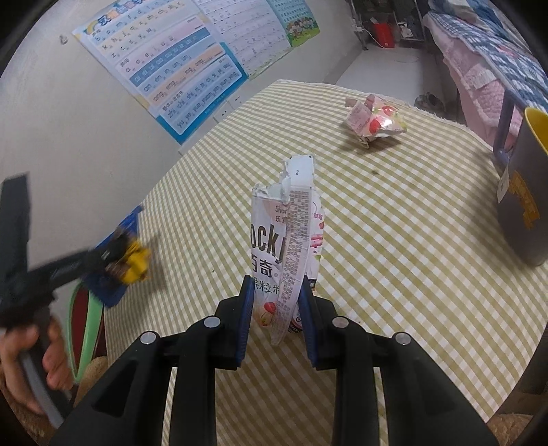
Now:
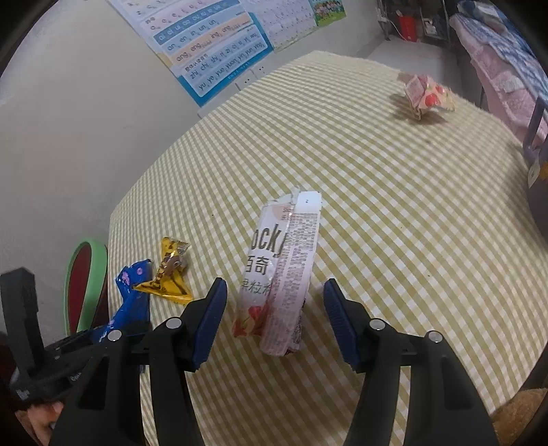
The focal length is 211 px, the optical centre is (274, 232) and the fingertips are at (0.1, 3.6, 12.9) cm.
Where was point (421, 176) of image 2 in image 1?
[369, 207]
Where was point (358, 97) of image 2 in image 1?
[309, 131]
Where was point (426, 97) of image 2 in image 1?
[370, 123]
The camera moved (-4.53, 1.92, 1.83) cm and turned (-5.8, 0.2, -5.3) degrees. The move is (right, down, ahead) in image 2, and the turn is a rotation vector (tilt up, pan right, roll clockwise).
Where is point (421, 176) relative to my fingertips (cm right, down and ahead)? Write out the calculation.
Same point in image 1: (369, 207)
Lens distortion: too large to triangulate
Estimated depth ≈ 13.7 cm
Right of the camera ≈ 12.0 cm
Down from the camera ≈ -4.5 cm
From the fingertips = (right, down, depth) - fingertips = (12.0, -4.5, 13.7) - (0.1, 3.6, 12.9) = (11.9, -8.1, 0.8) cm
Between the fingers? no
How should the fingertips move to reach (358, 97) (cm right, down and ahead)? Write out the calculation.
Same point in image 1: (309, 131)
Lens distortion: too large to triangulate
Estimated depth ≈ 20.2 cm
Right of the camera ≈ 10.1 cm
Down from the camera ≈ -16.2 cm
From the fingertips = (right, down, depth) - fingertips = (10.1, -16.2, 20.2) - (0.1, 3.6, 12.9) = (10.0, -19.8, 7.3) cm
Between the fingers? no
